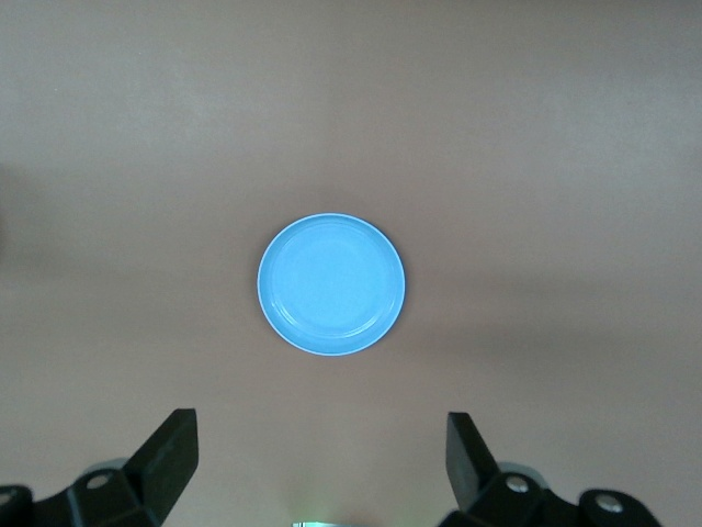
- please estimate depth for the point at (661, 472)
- 64.6 centimetres
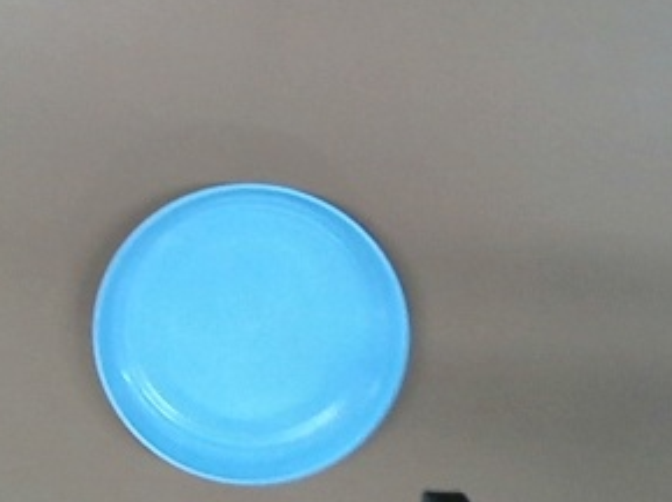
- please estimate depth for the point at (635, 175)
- 59.1 centimetres
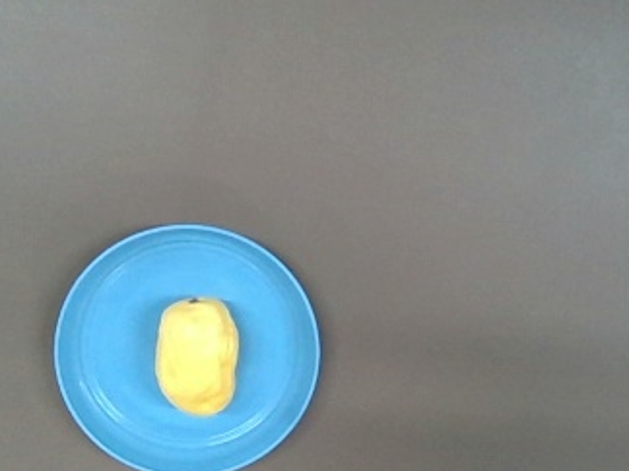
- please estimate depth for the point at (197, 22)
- 55.0 centimetres
